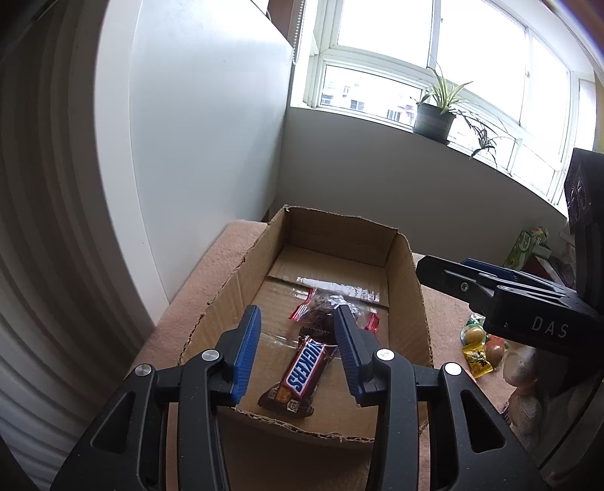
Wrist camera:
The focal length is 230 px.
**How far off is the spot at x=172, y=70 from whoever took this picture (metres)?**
around 0.137 m

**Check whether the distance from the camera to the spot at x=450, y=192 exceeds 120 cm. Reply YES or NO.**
NO

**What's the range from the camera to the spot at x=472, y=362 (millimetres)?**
around 190 mm

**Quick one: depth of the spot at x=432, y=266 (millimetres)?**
around 121 mm

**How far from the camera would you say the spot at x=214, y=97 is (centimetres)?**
around 22.9 cm

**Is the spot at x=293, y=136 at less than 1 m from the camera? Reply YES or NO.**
YES

